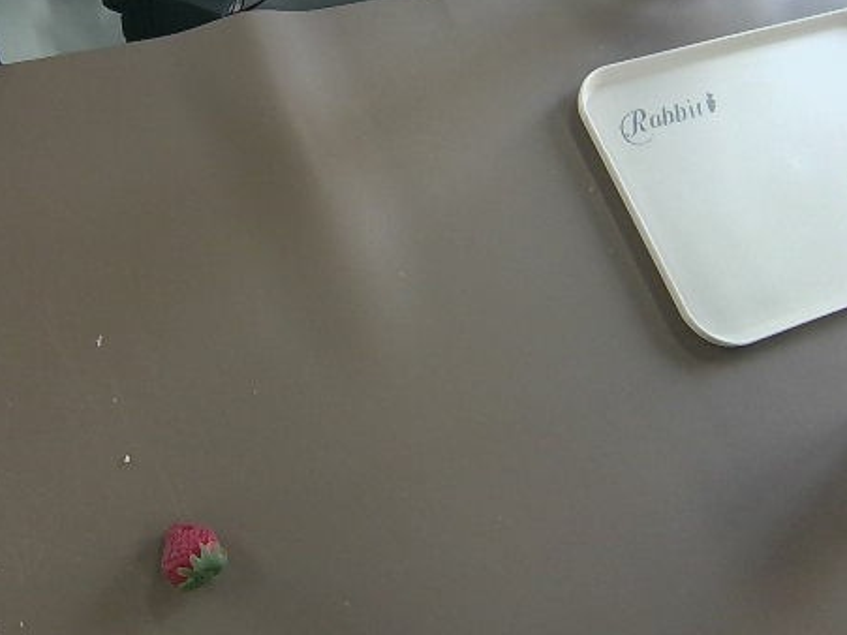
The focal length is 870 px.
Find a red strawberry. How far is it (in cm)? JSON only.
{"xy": [194, 557], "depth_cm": 45.0}
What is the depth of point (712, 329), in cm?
58.3
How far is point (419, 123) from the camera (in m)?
0.612
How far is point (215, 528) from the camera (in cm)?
48.6
